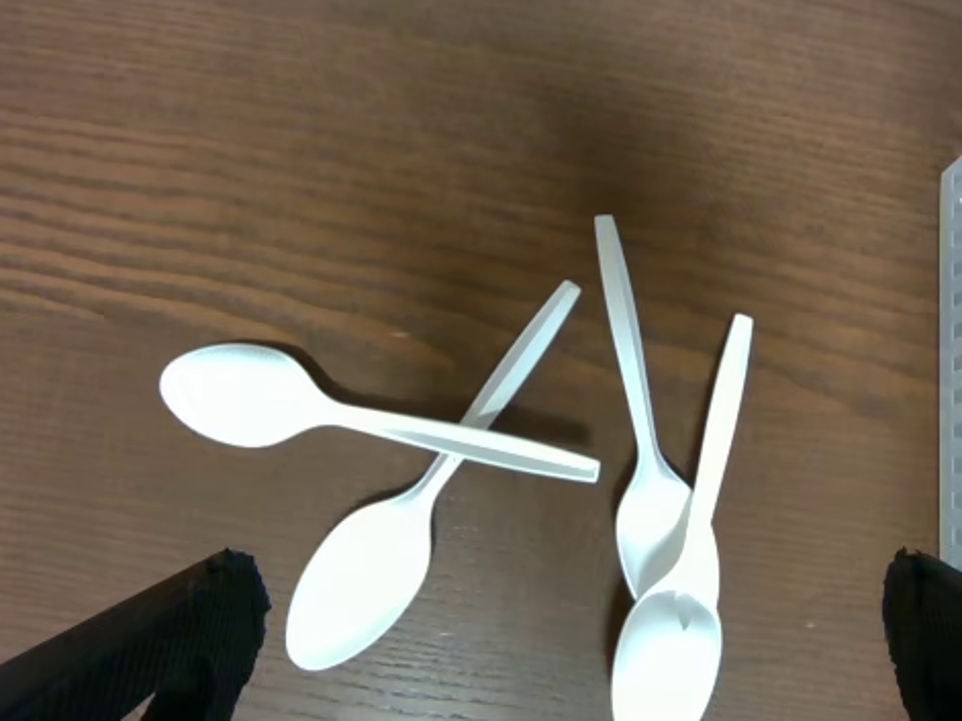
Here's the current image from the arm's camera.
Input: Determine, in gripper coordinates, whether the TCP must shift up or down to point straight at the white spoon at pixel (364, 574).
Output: Shift down.
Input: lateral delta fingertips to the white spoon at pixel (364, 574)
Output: Around 70 mm to the left.
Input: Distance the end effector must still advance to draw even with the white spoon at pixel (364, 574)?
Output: 103 mm along the approach axis.
